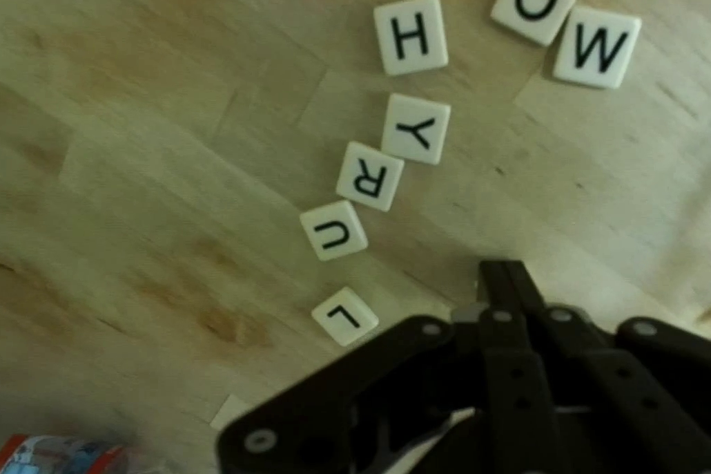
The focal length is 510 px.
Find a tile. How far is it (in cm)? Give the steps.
Position in the image: (408, 19)
Endpoints: (379, 41), (444, 29)
Apparent size = sqrt((444 - 379)^2 + (41 - 29)^2) = 66 px
Real size: about 1.9 cm
Depth = focal length * real size / apparent size = 510 * 1.9 / 66 = 14.7 cm
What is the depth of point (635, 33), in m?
0.136
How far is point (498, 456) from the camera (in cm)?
7.4
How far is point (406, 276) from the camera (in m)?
0.182
